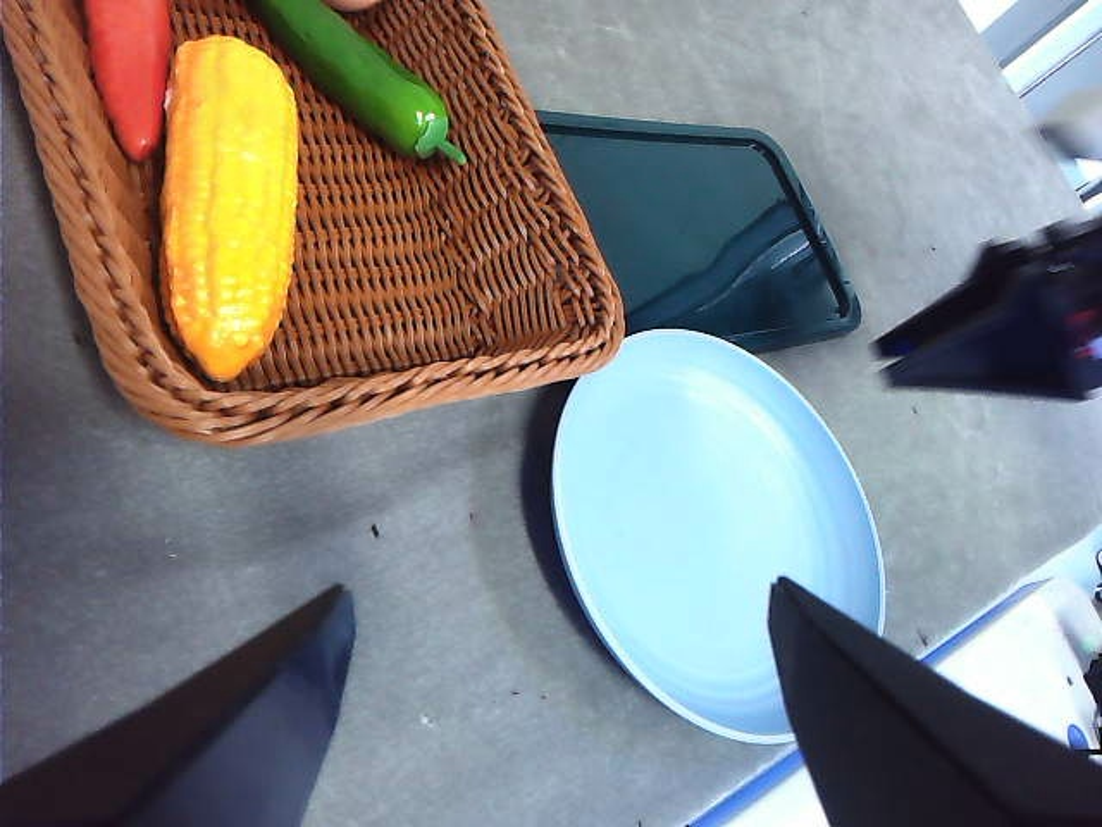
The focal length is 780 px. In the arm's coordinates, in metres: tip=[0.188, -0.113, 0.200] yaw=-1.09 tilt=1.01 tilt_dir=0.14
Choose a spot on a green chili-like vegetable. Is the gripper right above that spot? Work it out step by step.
Green chili-like vegetable: at (364, 78)
Going straight down, the gripper lands at: (309, 769)
Gap right in the picture ≈ -0.035 m (measured in the arm's xy plane; from this camera angle, the point appears right of the landing spot)
Gap up in the picture ≈ 0.271 m
Picture right, in the arm's axes = (cos(yaw), sin(yaw)) = (cos(-1.09), sin(-1.09)) = (0.462, -0.887)
Picture up, in the arm's axes = (-sin(yaw), cos(yaw)) = (0.887, 0.462)
Move = gap right × picture right + gap up × picture up = -0.035 × (0.462, -0.887) + 0.271 × (0.887, 0.462) = (0.224, 0.156) m
Goal = tip + move = (0.188, -0.113) + (0.224, 0.156) = (0.412, 0.043) m
Length of the move = √(0.224² + 0.156²) = 0.273 m
Lined up (within 0.02 m)? 0.273 ≥ 0.02, so no
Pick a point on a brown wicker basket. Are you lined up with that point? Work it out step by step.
Brown wicker basket: at (433, 259)
Going straight down, the gripper lands at: (309, 769)
Gap right in the picture ≈ 0.014 m
Gap up in the picture ≈ 0.214 m
Picture right, in the arm's axes = (cos(yaw), sin(yaw)) = (cos(-1.09), sin(-1.09)) = (0.462, -0.887)
Picture up, in the arm's axes = (-sin(yaw), cos(yaw)) = (0.887, 0.462)
Move = gap right × picture right + gap up × picture up = 0.014 × (0.462, -0.887) + 0.214 × (0.887, 0.462) = (0.196, 0.086) m
Goal = tip + move = (0.188, -0.113) + (0.196, 0.086) = (0.384, -0.027) m
Length of the move = √(0.196² + 0.086²) = 0.214 m
Lined up (within 0.02 m)? 0.214 ≥ 0.02, so no
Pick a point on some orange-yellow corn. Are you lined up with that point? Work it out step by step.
Orange-yellow corn: at (229, 197)
Going straight down, the gripper lands at: (309, 769)
Gap right in the picture ≈ -0.070 m
Gap up in the picture ≈ 0.164 m
Picture right, in the arm's axes = (cos(yaw), sin(yaw)) = (cos(-1.09), sin(-1.09)) = (0.462, -0.887)
Picture up, in the arm's axes = (-sin(yaw), cos(yaw)) = (0.887, 0.462)
Move = gap right × picture right + gap up × picture up = -0.070 × (0.462, -0.887) + 0.164 × (0.887, 0.462) = (0.113, 0.138) m
Goal = tip + move = (0.188, -0.113) + (0.113, 0.138) = (0.301, 0.025) m
Length of the move = √(0.113² + 0.138²) = 0.178 m
Lined up (within 0.02 m)? 0.178 ≥ 0.02, so no
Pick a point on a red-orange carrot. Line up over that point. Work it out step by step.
Red-orange carrot: at (130, 59)
Going straight down, the gripper lands at: (309, 769)
Gap right in the picture ≈ -0.117 m
Gap up in the picture ≈ 0.227 m
Picture right, in the arm's axes = (cos(yaw), sin(yaw)) = (cos(-1.09), sin(-1.09)) = (0.462, -0.887)
Picture up, in the arm's axes = (-sin(yaw), cos(yaw)) = (0.887, 0.462)
Move = gap right × picture right + gap up × picture up = -0.117 × (0.462, -0.887) + 0.227 × (0.887, 0.462) = (0.147, 0.209) m
Goal = tip + move = (0.188, -0.113) + (0.147, 0.209) = (0.335, 0.096) m
Length of the move = √(0.147² + 0.209²) = 0.256 m
Lined up before moving (within 0.02 m)? 0.256 ≥ 0.02, so no
